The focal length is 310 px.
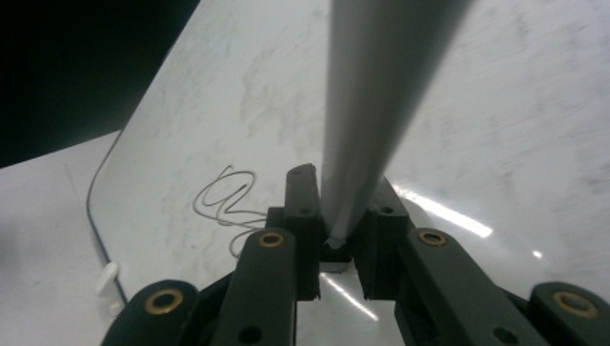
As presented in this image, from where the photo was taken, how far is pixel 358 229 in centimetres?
8.4

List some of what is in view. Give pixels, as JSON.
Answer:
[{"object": "pen", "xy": [374, 108]}]

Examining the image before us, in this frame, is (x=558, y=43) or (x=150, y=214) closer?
(x=558, y=43)

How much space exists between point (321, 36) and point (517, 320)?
0.505 feet

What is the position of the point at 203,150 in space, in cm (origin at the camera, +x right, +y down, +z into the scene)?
(-6.2, -1.4, 19.4)

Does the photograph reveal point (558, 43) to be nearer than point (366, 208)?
No

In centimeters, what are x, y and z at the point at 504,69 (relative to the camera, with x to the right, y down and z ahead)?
(6.9, -3.5, 10.7)

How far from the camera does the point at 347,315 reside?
10.9 centimetres

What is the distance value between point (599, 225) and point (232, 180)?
0.475 feet

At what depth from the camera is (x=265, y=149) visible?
162 mm

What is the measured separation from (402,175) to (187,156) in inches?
5.57

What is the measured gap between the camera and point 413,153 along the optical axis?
0.378ft

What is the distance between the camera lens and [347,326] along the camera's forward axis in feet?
0.352

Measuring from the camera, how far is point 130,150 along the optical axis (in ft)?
0.836

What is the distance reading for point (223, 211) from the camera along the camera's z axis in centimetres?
16.4

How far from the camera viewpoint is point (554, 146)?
91 millimetres

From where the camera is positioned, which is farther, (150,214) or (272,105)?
(150,214)
